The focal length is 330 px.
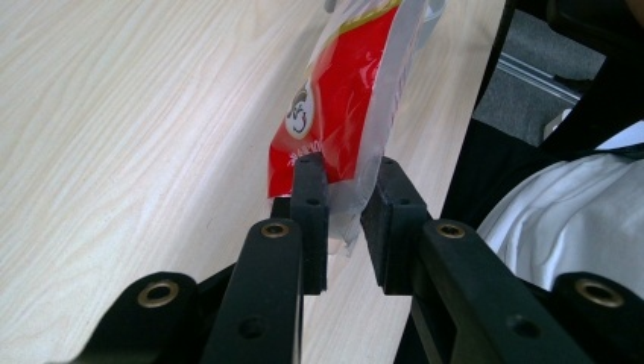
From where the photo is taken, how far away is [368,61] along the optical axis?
0.097 meters

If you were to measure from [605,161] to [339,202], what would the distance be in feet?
1.373

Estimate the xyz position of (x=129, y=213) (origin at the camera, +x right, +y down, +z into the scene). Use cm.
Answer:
(-15.6, 2.5, 26.6)

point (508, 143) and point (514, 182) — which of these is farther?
point (508, 143)

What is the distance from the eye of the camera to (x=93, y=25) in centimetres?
32.5

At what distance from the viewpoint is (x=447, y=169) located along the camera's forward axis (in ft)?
1.061

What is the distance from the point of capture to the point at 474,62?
379mm

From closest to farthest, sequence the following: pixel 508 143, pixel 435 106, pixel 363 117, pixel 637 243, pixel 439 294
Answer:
pixel 439 294 → pixel 363 117 → pixel 637 243 → pixel 435 106 → pixel 508 143

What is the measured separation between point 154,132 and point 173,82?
5.6 cm

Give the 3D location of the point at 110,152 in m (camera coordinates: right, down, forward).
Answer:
(-0.182, -0.026, 0.281)

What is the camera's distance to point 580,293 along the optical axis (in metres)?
0.060

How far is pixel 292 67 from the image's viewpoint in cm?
34.1

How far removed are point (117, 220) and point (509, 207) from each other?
0.391 m

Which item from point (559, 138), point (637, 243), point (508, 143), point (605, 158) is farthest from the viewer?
point (559, 138)

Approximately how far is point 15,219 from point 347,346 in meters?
0.274

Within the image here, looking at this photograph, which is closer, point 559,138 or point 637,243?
point 637,243

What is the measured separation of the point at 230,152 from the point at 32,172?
0.516 feet

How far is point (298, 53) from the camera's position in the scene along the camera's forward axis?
34.8cm

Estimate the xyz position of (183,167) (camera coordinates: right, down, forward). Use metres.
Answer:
(-0.121, -0.013, 0.286)

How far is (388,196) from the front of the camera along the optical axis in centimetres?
8.8

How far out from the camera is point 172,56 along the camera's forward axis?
0.325 m

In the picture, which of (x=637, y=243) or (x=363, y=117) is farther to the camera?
(x=637, y=243)

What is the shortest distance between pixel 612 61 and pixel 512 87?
926 millimetres
